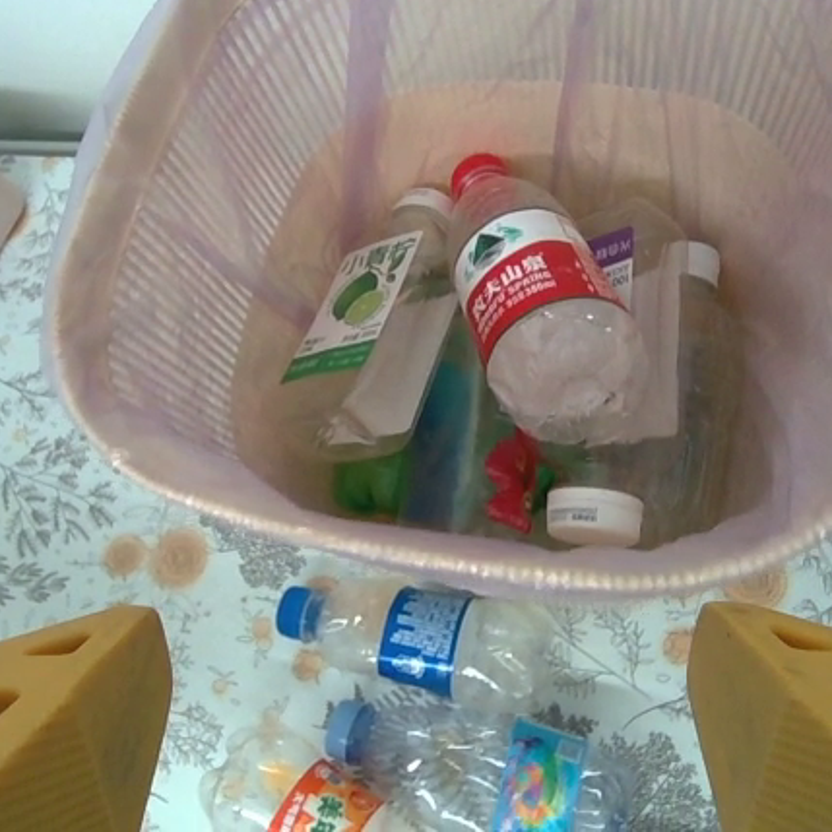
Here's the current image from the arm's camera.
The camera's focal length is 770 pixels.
Would nudging the blue cap at (352, 720) a little to the right in the camera's view make the gap between the blue cap at (352, 720) and the gripper smaller or larger?
Answer:
smaller
If I draw an arrow from the gripper to the blue cap at (352, 720), does it point right or left?
Answer:
left
